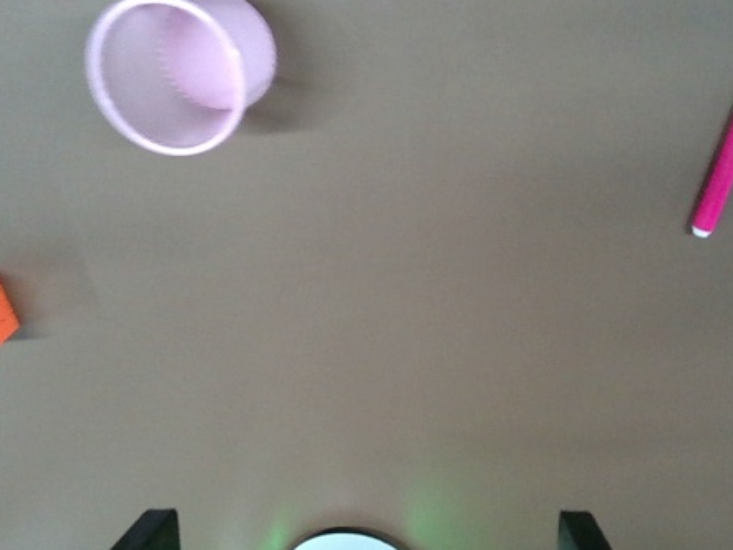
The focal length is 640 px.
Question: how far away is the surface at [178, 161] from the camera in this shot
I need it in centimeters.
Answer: 51.1cm

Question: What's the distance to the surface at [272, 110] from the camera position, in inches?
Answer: 19.1in

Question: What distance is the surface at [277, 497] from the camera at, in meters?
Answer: 0.660m

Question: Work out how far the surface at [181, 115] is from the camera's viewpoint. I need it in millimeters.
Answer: 452mm

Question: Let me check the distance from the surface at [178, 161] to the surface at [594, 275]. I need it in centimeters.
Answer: 34.3cm

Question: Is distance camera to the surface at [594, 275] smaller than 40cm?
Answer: no

